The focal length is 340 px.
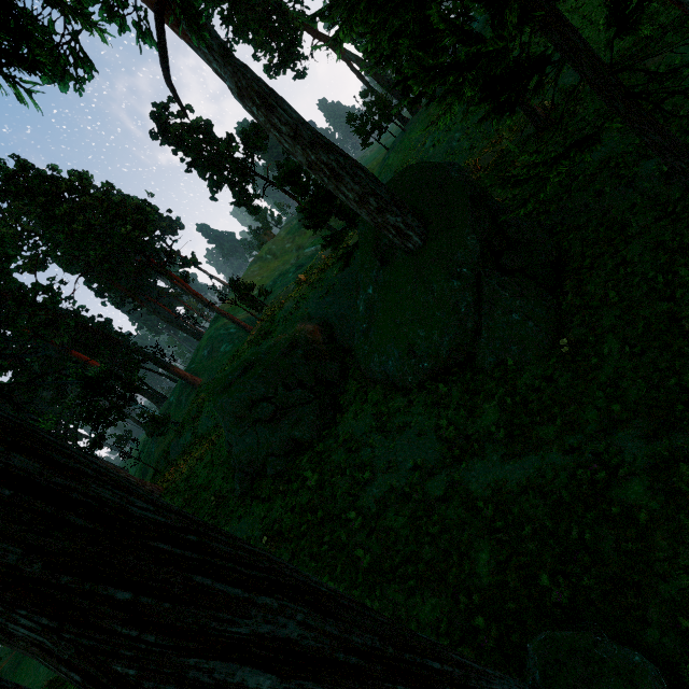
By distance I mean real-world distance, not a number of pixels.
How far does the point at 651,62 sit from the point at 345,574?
24232 mm

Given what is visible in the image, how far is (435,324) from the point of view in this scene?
1316 centimetres

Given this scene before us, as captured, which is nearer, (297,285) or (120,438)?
(297,285)

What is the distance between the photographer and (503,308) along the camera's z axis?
12281mm

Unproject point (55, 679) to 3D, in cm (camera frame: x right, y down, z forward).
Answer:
(-1316, 1527, 1569)

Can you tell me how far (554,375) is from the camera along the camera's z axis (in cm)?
1062

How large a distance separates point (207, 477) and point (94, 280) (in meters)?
58.9

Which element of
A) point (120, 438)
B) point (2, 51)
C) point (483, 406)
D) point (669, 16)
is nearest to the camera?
point (2, 51)

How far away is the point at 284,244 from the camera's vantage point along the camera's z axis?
66562 millimetres

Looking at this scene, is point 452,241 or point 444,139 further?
point 444,139

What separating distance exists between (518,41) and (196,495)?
127ft

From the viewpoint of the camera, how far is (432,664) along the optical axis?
3.86 meters

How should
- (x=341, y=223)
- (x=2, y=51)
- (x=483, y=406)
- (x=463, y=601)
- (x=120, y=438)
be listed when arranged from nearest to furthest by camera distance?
(x=2, y=51), (x=463, y=601), (x=483, y=406), (x=341, y=223), (x=120, y=438)

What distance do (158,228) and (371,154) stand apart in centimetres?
4890

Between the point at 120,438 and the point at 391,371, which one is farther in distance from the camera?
the point at 120,438

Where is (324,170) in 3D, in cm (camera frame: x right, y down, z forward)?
(-80, -695, 1377)

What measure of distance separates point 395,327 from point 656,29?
69.1ft

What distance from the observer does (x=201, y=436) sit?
25562 mm

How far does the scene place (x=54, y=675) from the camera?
54.3 ft

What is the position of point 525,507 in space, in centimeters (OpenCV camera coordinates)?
(424, 381, 805)

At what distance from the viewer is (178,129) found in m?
34.2

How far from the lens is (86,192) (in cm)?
2905

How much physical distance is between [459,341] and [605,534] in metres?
7.27
